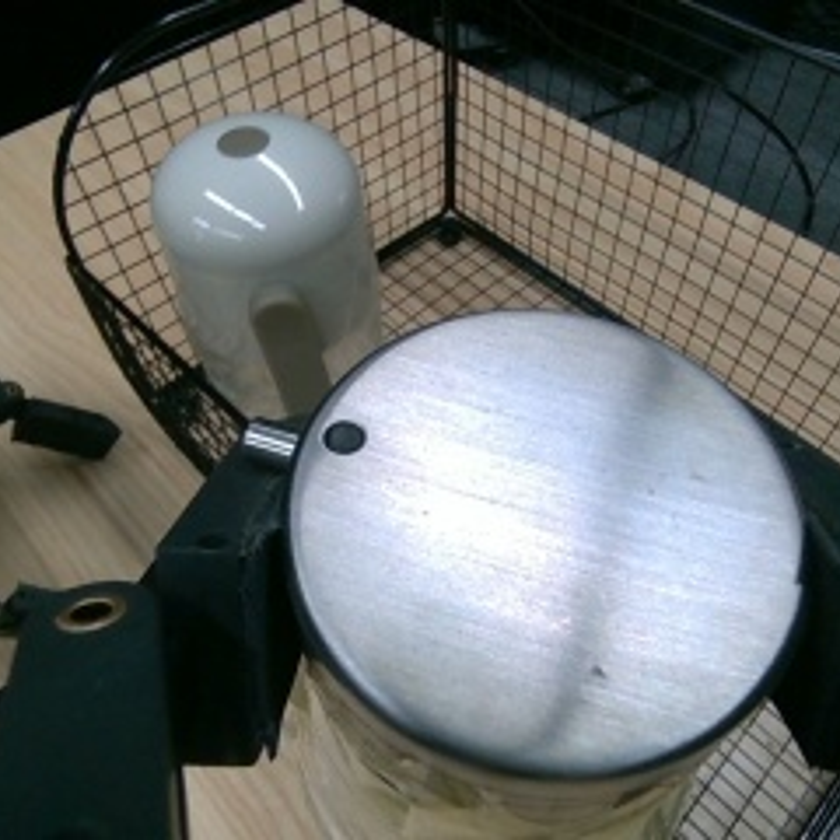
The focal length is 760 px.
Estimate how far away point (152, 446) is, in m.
0.355
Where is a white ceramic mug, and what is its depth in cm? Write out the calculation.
Pixel: (271, 264)
Edges: (176, 283), (372, 244)
Span in the image = sqrt((372 - 176)**2 + (283 - 244)**2) = 200 px
Actual span ~ 5.5 cm
Distance = focal length * actual span / span in the image = 760 * 5.5 / 200 = 20.9 cm
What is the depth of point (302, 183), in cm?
19.7
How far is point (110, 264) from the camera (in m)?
0.428
